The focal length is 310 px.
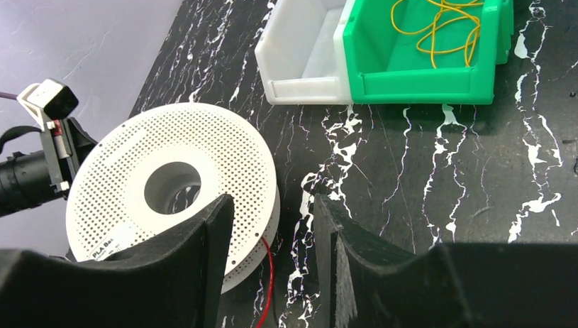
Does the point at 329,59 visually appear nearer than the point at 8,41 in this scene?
Yes

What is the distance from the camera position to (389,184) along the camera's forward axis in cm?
28.3

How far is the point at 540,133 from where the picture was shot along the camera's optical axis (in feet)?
0.750

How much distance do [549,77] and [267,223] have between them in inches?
9.96

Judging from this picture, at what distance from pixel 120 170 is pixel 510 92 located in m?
0.354

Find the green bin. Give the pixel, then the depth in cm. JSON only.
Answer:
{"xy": [426, 84], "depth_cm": 25.6}

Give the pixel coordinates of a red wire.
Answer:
(271,276)

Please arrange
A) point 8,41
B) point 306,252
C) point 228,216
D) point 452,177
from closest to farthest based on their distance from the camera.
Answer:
point 228,216, point 452,177, point 306,252, point 8,41

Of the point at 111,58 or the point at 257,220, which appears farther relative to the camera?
the point at 111,58

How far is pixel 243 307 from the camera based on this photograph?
1.058 ft

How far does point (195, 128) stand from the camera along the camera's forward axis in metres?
0.306

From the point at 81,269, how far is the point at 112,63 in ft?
2.779

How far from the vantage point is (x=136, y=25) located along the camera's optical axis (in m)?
0.781

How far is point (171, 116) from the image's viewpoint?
0.313 m

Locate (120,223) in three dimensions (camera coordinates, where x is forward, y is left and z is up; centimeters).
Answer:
(26.9, 14.9, -5.3)

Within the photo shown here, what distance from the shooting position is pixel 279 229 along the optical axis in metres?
0.336

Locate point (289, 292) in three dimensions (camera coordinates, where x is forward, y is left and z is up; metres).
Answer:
(0.298, 0.000, -0.125)

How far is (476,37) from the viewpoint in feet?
0.925

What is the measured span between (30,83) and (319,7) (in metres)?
0.610

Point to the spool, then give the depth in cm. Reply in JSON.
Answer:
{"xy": [221, 155], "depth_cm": 29.0}
